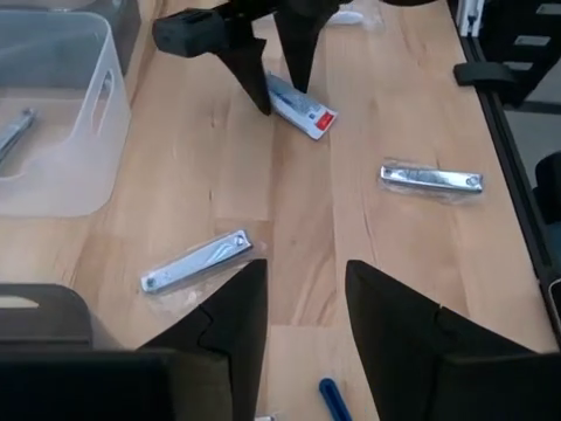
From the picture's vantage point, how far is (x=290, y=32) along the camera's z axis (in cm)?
33.3

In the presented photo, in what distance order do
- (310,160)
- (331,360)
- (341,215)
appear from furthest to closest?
(310,160) > (341,215) > (331,360)

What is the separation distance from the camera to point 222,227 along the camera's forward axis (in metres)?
0.29

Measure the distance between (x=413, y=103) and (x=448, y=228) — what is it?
0.449 feet

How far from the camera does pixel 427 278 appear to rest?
278 millimetres

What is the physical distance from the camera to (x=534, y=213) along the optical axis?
0.31m

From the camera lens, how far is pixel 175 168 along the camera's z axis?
316 millimetres

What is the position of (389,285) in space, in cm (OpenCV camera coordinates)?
(2.5, 1.7, 8.6)

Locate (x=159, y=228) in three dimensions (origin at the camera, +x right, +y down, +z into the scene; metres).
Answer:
(-0.092, 0.014, 0.287)

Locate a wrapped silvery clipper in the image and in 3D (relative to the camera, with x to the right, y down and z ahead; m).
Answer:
(195, 261), at (-0.060, 0.036, 0.266)

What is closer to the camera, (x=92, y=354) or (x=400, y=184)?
(x=92, y=354)

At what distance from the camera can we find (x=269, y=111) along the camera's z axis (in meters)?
0.34

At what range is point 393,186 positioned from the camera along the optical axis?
31.8 centimetres

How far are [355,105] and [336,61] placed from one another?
0.213ft

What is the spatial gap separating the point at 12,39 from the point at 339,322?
0.34m

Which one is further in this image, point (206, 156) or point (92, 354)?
point (206, 156)

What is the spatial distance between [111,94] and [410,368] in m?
0.29

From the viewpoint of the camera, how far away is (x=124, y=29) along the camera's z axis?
0.36m
